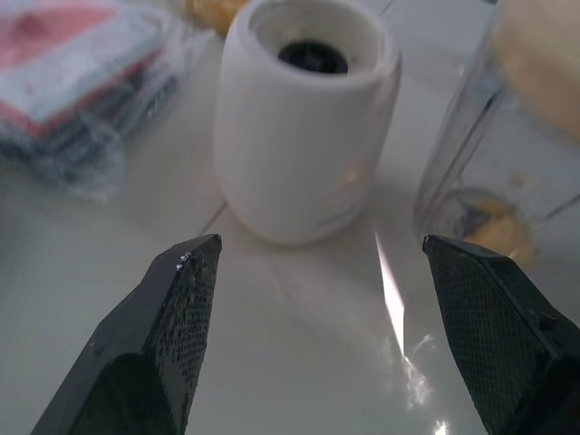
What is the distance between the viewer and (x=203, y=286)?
3.35 inches

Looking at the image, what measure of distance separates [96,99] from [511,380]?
1.059 feet

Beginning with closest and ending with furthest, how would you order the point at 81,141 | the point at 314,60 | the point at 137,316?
the point at 137,316
the point at 314,60
the point at 81,141

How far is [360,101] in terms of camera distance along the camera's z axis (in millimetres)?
195

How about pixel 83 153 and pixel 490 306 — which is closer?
pixel 490 306

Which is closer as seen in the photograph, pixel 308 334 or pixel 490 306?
pixel 490 306

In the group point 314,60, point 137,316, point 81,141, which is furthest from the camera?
point 81,141

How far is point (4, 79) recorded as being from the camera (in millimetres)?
284

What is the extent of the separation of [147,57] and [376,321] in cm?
30.2

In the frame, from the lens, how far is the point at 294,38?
0.23m

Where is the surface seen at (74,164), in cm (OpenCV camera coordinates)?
(-17.8, -4.6, 29.4)

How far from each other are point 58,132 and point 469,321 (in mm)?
308

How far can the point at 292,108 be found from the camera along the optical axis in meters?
0.19

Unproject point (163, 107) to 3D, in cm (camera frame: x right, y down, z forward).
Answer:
(-13.0, -11.6, 36.6)

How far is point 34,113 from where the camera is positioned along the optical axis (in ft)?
0.88

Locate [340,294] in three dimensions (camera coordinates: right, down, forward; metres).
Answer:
(0.041, 0.061, 0.288)

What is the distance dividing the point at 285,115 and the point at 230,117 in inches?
1.57

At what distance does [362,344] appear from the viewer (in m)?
0.27

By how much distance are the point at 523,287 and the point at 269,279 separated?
0.23m

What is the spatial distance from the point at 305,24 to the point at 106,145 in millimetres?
196

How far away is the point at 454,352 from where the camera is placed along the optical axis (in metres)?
0.09

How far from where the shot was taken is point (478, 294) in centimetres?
7.5
